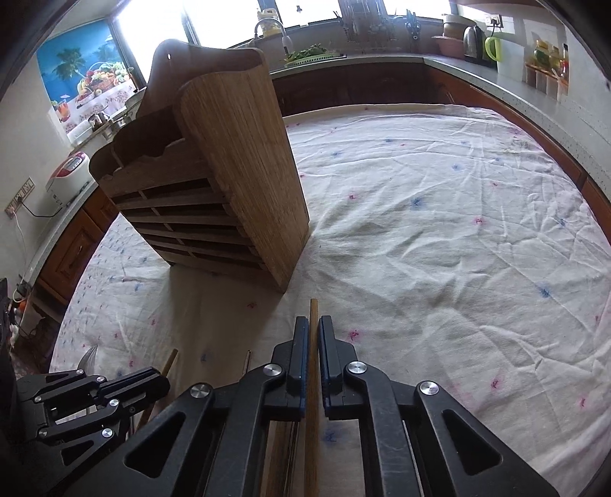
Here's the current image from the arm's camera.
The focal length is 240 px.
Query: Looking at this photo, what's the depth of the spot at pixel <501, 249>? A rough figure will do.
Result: ~14 cm
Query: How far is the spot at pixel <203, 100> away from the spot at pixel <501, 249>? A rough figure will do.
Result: ~21 cm
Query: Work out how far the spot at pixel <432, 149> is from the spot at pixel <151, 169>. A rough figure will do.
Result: ~28 cm
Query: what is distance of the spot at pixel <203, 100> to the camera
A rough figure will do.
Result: ~7 cm
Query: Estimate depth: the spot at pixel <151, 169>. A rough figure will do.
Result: ~9 cm
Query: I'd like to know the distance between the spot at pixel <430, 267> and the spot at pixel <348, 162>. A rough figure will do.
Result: ~15 cm
